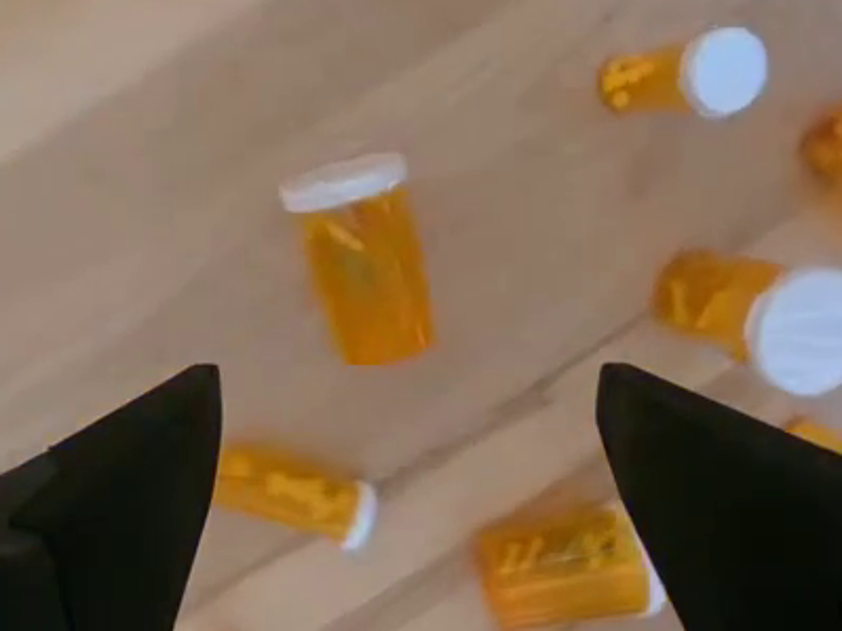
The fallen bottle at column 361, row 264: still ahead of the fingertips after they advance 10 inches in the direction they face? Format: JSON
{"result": false}
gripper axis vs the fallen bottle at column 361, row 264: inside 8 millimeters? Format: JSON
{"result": false}
